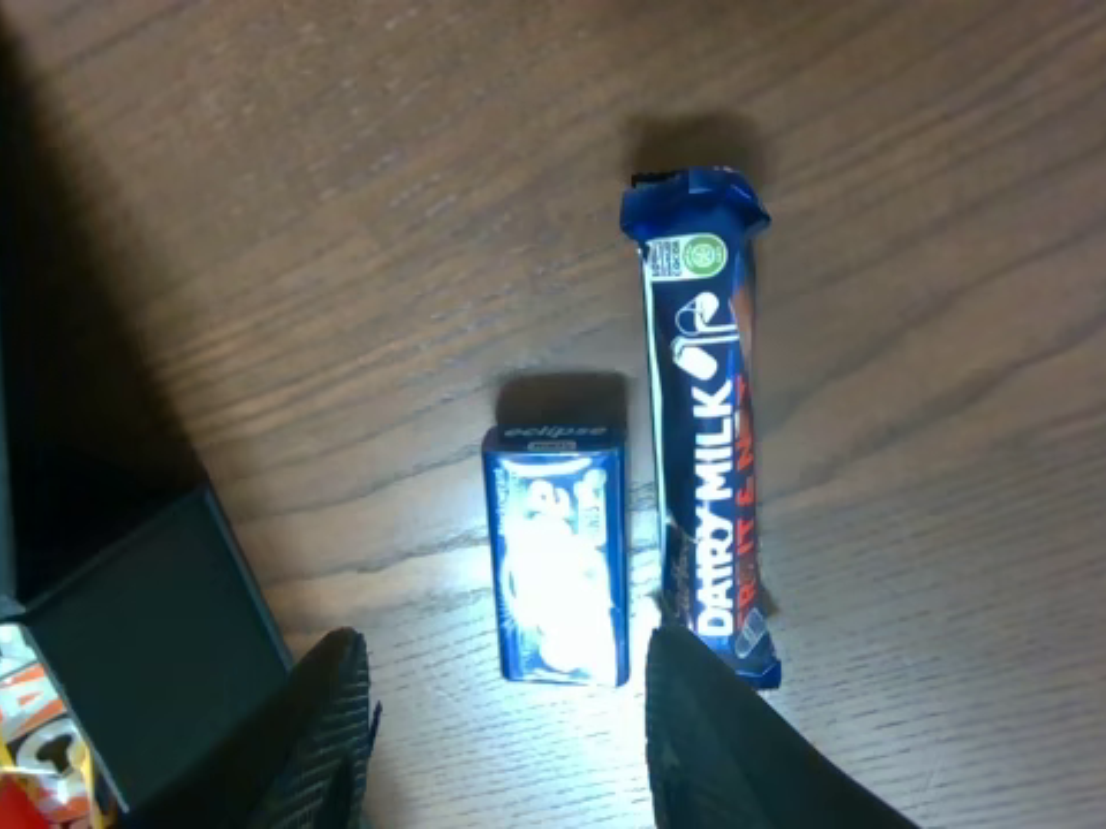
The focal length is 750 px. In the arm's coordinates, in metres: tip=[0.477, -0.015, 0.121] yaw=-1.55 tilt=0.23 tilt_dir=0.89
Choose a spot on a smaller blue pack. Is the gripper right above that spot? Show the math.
Smaller blue pack: at (554, 464)
Where the gripper would land: (577, 408)
Error right in the image ≈ -0.004 m
Error up in the image ≈ -0.010 m
Image right, in the arm's axes = (cos(yaw), sin(yaw)) = (cos(-1.55), sin(-1.55)) = (0.021, -1.000)
Image up, in the arm's axes = (-sin(yaw), cos(yaw)) = (1.000, 0.021)
Move = error right × image right + error up × image up = -0.004 × (0.021, -1.000) + (-0.010) × (1.000, 0.021) = (-0.010, 0.004) m
New position = tip + move = (0.477, -0.015) + (-0.010, 0.004) = (0.467, -0.011) m
Length of the move = √((-0.010)² + 0.004²) = 0.011 m
Lined up (within 0.02 m)? 0.011 < 0.02, so yes
